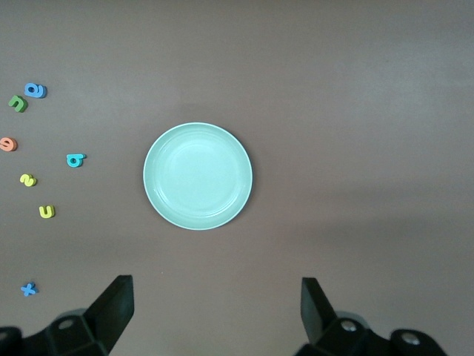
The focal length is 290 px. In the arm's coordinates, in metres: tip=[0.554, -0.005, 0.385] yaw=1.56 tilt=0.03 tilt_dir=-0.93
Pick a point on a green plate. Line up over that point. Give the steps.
Green plate: at (198, 176)
Where the gripper would land: (236, 183)
Gap right in the picture ≈ -0.072 m
Gap up in the picture ≈ 0.015 m
Picture right, in the arm's axes = (cos(yaw), sin(yaw)) = (cos(1.56), sin(1.56)) = (0.011, 1.000)
Picture up, in the arm's axes = (-sin(yaw), cos(yaw)) = (-1.000, 0.011)
Move = gap right · picture right + gap up · picture up = -0.072 · (0.011, 1.000) + 0.015 · (-1.000, 0.011) = (-0.016, -0.072) m
Goal = tip + move = (0.554, -0.005) + (-0.016, -0.072) = (0.538, -0.077) m
Distance to move = √((-0.016)² + (-0.072)²) = 0.074 m
Lined up before moving (within 0.02 m)? 0.074 ≥ 0.02, so no
